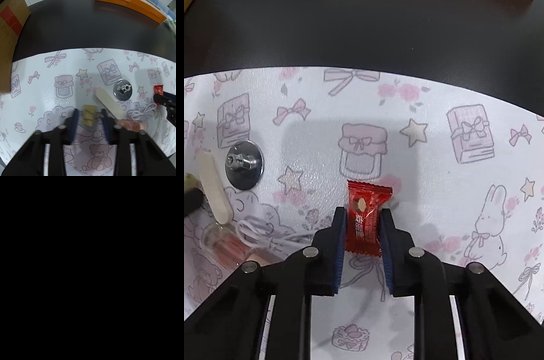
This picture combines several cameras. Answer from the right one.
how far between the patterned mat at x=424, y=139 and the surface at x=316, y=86 8.5 cm
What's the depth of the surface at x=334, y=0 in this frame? 12.7 cm
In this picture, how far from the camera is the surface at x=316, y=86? 12.9 cm
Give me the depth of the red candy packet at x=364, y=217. 12.1 cm
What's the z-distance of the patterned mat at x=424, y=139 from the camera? 12.8 cm
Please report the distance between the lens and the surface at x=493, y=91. 12.6 cm
